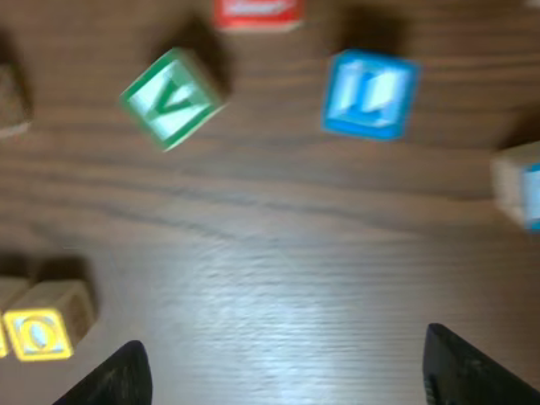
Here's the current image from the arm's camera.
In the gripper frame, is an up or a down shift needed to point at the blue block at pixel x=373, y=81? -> up
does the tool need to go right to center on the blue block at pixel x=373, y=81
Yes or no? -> yes
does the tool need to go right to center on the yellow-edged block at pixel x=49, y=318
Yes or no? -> no
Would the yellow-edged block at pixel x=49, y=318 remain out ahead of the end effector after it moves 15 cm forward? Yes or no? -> no
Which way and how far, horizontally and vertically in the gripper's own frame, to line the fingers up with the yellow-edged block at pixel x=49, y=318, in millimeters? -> left 113 mm / down 67 mm
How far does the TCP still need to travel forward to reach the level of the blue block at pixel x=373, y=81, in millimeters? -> 102 mm
